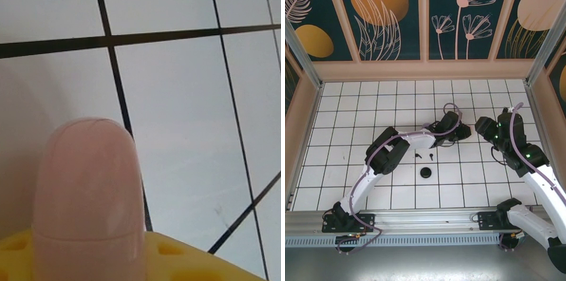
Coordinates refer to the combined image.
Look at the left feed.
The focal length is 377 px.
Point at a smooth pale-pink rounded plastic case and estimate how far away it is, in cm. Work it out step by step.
Pixel: (88, 197)
Edges: (32, 231), (144, 222)
Apparent size = sqrt((144 - 32)**2 + (231 - 222)**2) = 112 px
True size ~ 2.1 cm
Distance from the camera = focal length * true size / apparent size = 377 * 2.1 / 112 = 7.1 cm
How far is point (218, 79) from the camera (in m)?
0.20
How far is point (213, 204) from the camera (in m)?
0.18
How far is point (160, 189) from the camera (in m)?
0.15
